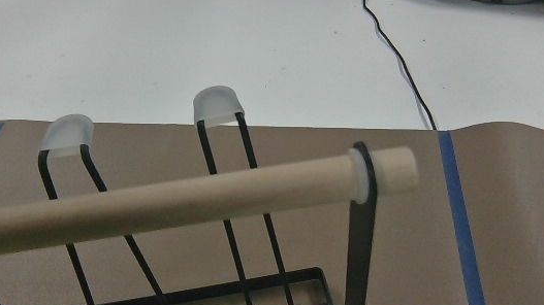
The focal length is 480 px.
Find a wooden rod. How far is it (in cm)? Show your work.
Pixel: (44, 224)
Opposite edges: (142, 186), (149, 230)
Size in pixels = √((149 − 142)² + (230 − 186)²) = 45 px
Real size ≈ 1.3 cm
Depth = focal length × real size ÷ size in pixels = 480 × 1.3 ÷ 45 = 13.9 cm
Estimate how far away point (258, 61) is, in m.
0.665
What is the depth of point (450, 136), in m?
0.394
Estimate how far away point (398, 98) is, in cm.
58.8
